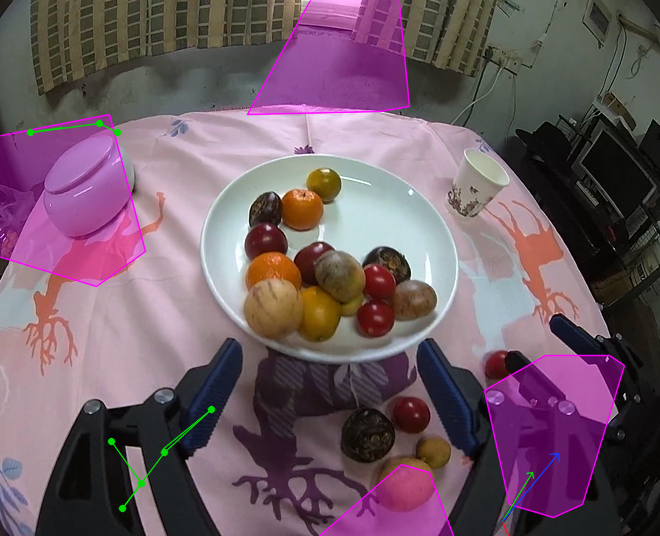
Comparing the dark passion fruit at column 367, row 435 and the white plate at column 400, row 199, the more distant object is the white plate.
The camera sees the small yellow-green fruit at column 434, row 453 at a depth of 16.8 cm.
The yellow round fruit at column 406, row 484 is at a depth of 14.5 cm.
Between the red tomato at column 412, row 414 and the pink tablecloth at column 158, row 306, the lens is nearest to the red tomato.
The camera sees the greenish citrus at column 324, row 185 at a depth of 29.6 cm.
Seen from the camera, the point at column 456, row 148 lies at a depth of 45.3 cm.
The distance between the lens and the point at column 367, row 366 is 22.2 cm.
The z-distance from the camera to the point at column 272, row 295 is 17.4 cm.
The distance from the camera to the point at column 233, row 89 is 73.6 cm.
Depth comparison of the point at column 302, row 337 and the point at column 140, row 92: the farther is the point at column 140, row 92.
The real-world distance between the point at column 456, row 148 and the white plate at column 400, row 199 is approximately 24.8 cm.
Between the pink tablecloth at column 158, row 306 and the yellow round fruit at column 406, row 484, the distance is 25.2 cm.
